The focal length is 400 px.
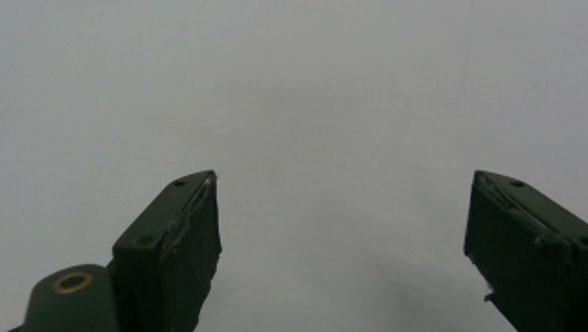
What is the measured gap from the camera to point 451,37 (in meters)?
0.184

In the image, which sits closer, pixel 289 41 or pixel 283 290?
pixel 283 290

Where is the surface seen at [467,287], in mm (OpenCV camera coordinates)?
(56, 39, 126)

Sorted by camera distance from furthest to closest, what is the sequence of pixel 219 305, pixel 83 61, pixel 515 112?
pixel 83 61 → pixel 515 112 → pixel 219 305

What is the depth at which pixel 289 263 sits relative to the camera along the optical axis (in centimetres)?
13.3

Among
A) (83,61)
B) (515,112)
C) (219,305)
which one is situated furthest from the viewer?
(83,61)

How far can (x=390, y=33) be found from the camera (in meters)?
0.187

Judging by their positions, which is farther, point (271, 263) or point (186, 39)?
point (186, 39)

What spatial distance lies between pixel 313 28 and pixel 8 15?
0.150 meters

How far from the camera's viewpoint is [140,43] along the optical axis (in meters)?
0.189

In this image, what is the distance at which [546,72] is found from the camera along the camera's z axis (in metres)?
0.172

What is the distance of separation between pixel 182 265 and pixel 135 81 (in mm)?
126

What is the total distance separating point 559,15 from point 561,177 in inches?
3.73

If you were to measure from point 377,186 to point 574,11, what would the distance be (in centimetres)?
14.3

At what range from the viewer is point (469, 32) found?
0.610 feet

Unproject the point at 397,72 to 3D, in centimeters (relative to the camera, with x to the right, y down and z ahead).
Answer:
(4.6, -4.1, 17.4)

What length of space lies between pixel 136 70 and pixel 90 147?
1.65 inches

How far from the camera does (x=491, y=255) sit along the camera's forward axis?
0.084 metres

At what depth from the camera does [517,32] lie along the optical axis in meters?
0.186

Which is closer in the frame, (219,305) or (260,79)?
(219,305)

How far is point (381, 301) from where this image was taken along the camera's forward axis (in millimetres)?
125

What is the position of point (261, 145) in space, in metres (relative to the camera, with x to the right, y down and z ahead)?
(-0.012, -0.008, 0.157)
